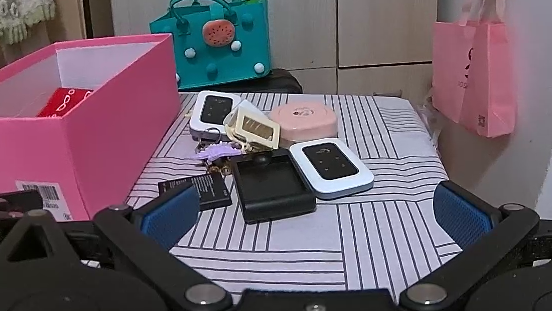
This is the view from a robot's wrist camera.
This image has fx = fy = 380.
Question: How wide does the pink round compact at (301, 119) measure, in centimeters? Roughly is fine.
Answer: 7 centimeters.

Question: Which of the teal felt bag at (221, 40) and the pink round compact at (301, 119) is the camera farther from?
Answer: The teal felt bag.

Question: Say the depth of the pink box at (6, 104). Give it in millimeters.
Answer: 338 millimeters.

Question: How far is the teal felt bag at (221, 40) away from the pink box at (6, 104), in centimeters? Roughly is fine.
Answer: 61 centimeters.

